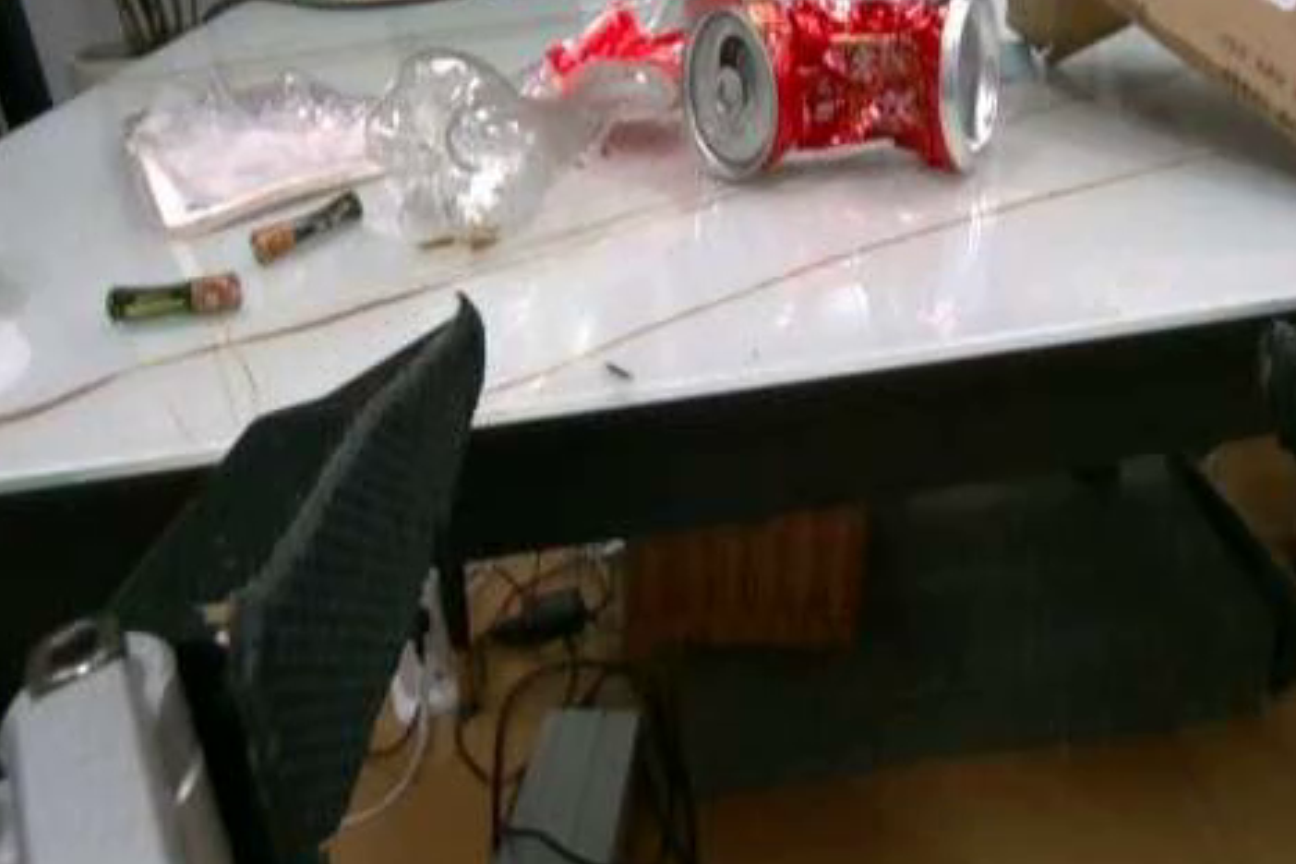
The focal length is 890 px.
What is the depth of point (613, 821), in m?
1.054
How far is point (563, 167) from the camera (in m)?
0.352
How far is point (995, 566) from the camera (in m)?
1.246
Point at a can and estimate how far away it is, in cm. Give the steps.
Pixel: (787, 73)
Edge pixels: (685, 87), (998, 76)
Size in pixels = √((998 - 685)² + (87 - 76)²) = 313 px
Physical size ≈ 13.0 cm
Depth = focal length · physical size / size in pixels = 890 · 13.0 / 313 = 37.0 cm
